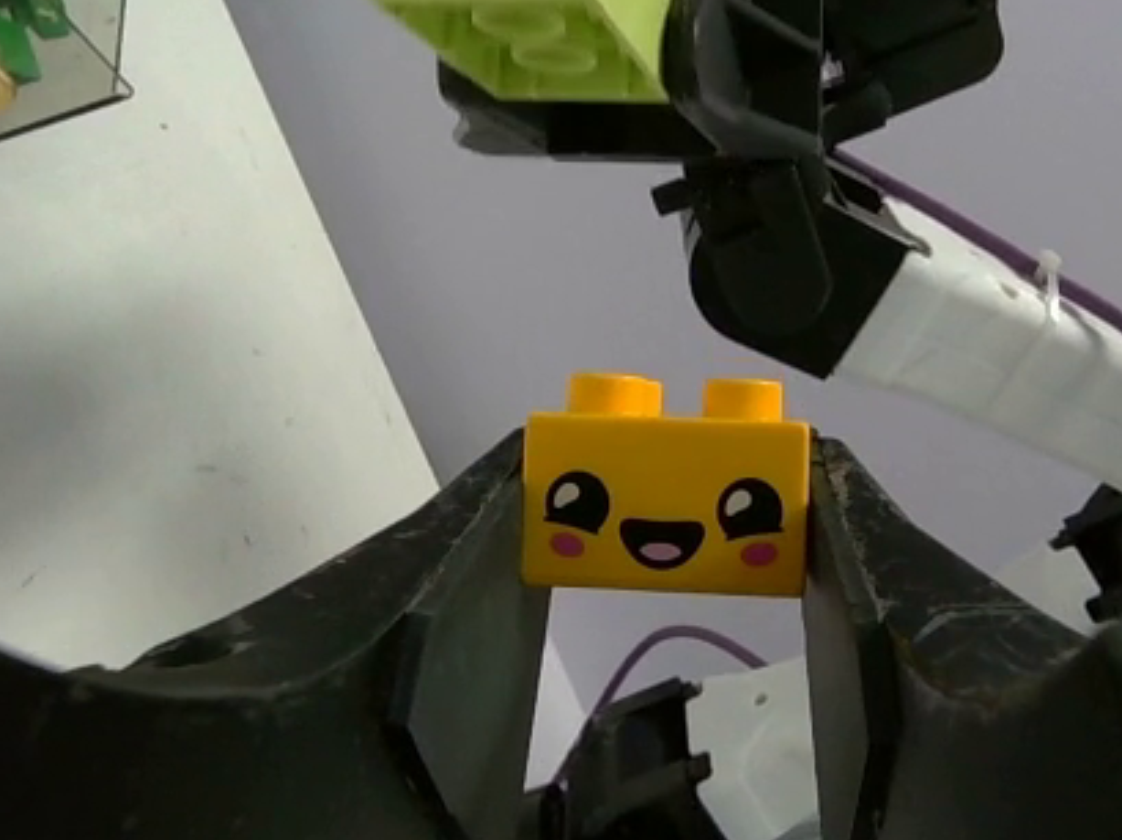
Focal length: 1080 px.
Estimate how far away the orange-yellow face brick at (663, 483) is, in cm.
12.3
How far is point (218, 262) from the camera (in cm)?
51.0
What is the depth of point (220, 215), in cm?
52.4
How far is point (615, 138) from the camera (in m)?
0.248
